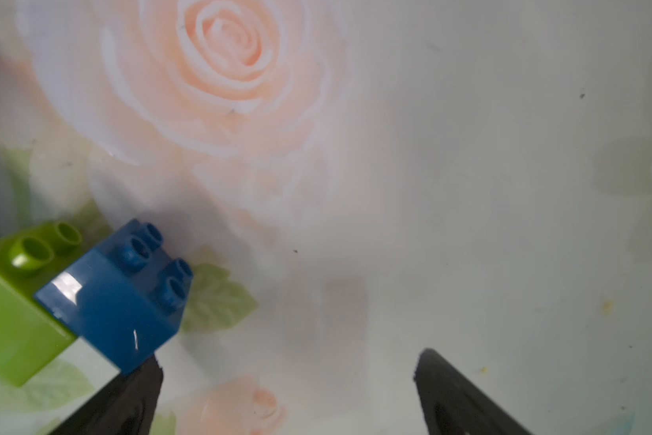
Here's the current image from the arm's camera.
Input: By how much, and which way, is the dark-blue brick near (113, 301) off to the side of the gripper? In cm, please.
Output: 5.0 to the left
